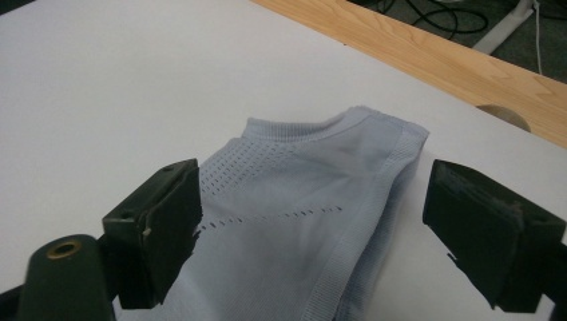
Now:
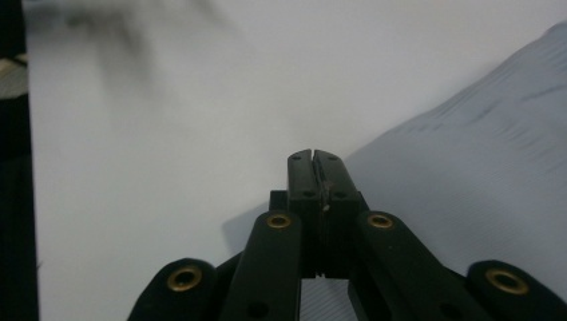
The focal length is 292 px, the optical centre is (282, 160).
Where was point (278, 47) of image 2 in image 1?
[22, 173]
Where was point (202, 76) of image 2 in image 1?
out of view
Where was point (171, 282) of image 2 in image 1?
on the gripper
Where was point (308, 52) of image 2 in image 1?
[54, 173]
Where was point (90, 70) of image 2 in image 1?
out of view
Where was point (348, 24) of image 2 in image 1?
[106, 124]
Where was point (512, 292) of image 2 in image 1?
on the gripper
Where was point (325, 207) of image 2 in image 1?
on the gripper
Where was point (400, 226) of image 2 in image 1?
on the gripper
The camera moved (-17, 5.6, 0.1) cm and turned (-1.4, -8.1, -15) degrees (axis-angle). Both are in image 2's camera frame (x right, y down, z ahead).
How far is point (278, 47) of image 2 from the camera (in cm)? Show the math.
In image 1: (22, 173)
Lens distortion: small
Without the rotation = (22, 173) rotated by (1.4, 8.1, 15) degrees = (93, 109)
Disparity in x = 93 − 278 = -185 px
Pixels from centre = 93 − 282 = -189 px
Depth = (focal length × move right − pixels from centre × move ahead) ÷ disparity = (292 × (-17) − (-189) × 0.1) ÷ (-185) = (-4964 − (-18.9)) ÷ (-185) = -4945.1 ÷ (-185) = 26.7 cm
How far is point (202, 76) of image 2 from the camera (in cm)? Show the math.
In image 1: out of view, so can't triangulate
Depth ≈ 24.7 cm
